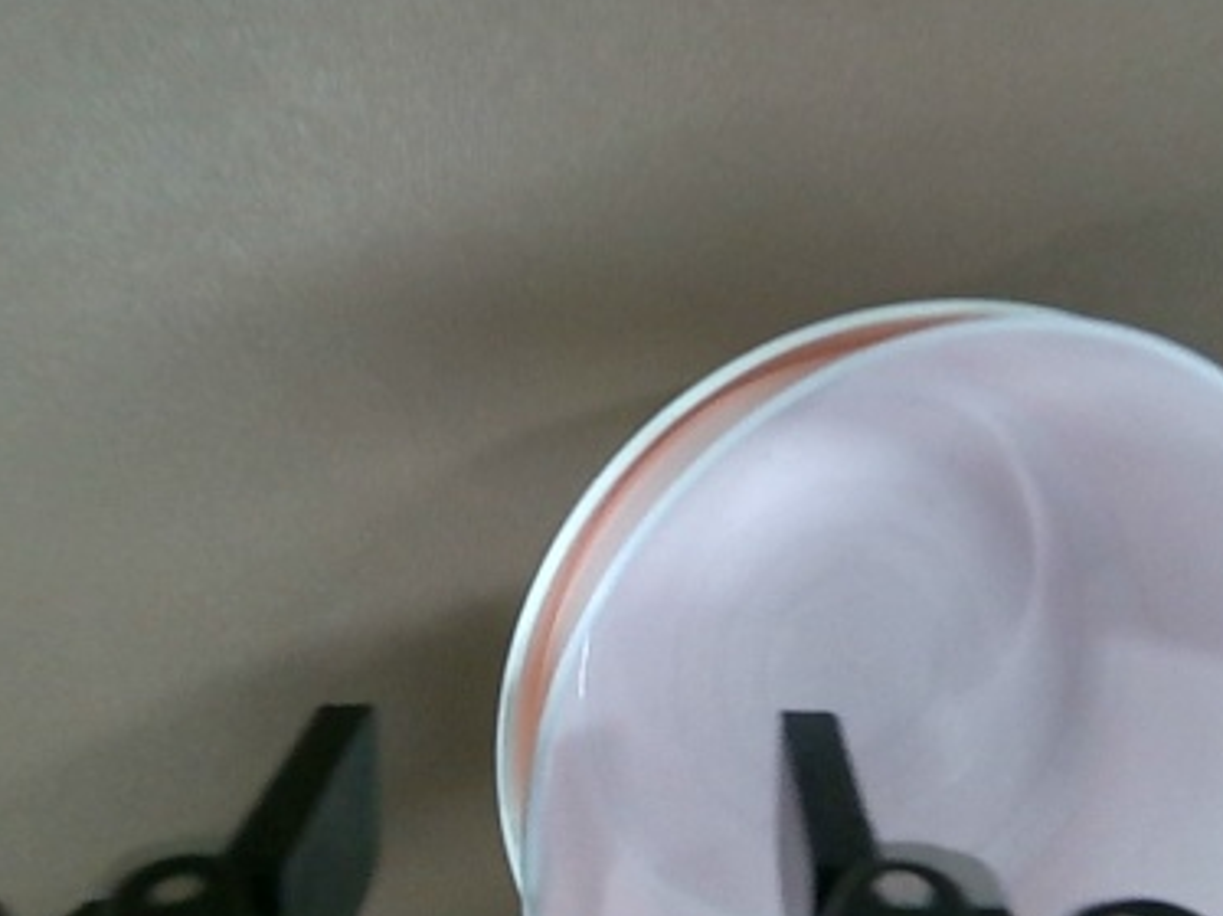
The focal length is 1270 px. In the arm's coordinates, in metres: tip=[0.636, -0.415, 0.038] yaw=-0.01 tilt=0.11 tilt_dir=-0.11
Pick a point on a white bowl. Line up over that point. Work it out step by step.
White bowl: pixel (521, 682)
Going straight down, the gripper lands at: (570, 725)
Gap right in the image ≈ -0.007 m
Gap up in the image ≈ 0.003 m
Image right, in the arm's axes = (cos(yaw), sin(yaw)) = (cos(-0.01), sin(-0.01)) = (1.000, -0.010)
Image up, in the arm's axes = (-sin(yaw), cos(yaw)) = (0.010, 1.000)
Move = gap right * image right + gap up * image up = -0.007 * (1.000, -0.010) + 0.003 * (0.010, 1.000) = (-0.007, 0.003) m
Target = tip + move = (0.636, -0.415) + (-0.007, 0.003) = (0.629, -0.412) m
Distance to move = sqrt((-0.007)^2 + 0.003^2) = 0.008 m
Lined up to begin with (within 0.02 m)? 0.008 < 0.02, so yes
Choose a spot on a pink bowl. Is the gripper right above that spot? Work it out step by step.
Pink bowl: pixel (1038, 606)
Going straight down, the gripper lands at: (570, 725)
Gap right in the image ≈ 0.080 m
Gap up in the image ≈ 0.004 m
Image right, in the arm's axes = (cos(yaw), sin(yaw)) = (cos(-0.01), sin(-0.01)) = (1.000, -0.010)
Image up, in the arm's axes = (-sin(yaw), cos(yaw)) = (0.010, 1.000)
Move = gap right * image right + gap up * image up = 0.080 * (1.000, -0.010) + 0.004 * (0.010, 1.000) = (0.080, 0.003) m
Target = tip + move = (0.636, -0.415) + (0.080, 0.003) = (0.716, -0.412) m
Distance to move = sqrt(0.080^2 + 0.003^2) = 0.080 m
Lined up (within 0.02 m)? 0.080 >= 0.02, so no
